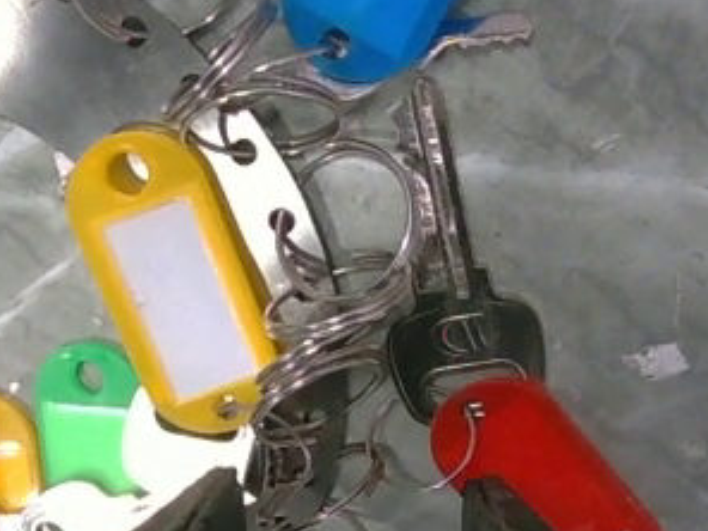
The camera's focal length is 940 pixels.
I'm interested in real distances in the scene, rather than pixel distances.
| direct distance point <17, 154>–point <527, 355> | 8.8 cm |
| depth reading for point <527, 355> | 14.5 cm |
| camera-to-point <1, 307> distance | 16.5 cm |
| distance from camera to point <168, 340> | 14.8 cm |
| point <17, 154> camera depth | 15.6 cm |
| distance camera to point <63, 223> | 15.8 cm |
